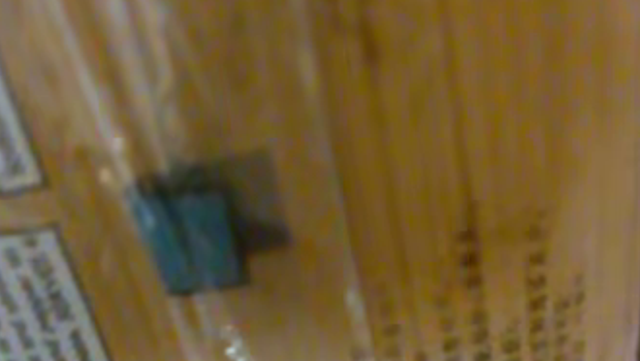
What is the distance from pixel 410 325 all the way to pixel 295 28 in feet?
0.081

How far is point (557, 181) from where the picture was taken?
4.9cm

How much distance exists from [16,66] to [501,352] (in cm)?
4.2

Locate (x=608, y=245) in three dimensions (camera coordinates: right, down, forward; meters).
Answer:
(0.025, 0.006, 0.054)

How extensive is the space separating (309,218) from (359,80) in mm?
10

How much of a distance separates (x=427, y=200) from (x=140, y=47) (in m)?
0.022

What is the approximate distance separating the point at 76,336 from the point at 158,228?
0.012m

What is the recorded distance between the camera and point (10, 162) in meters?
0.042

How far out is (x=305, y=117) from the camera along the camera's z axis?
43mm

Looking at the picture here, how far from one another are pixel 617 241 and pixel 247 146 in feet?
0.111

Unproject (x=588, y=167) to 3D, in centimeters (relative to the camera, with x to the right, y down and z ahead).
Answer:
(2.1, -0.1, 5.0)

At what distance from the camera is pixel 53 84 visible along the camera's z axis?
0.132 feet

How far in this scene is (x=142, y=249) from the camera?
0.045 m

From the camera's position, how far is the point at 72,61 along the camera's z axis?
0.039 meters

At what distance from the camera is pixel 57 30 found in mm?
39

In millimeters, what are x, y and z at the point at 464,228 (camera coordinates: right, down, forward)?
(11, 4, 48)

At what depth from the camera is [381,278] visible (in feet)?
0.157

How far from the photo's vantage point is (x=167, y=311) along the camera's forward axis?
47 millimetres
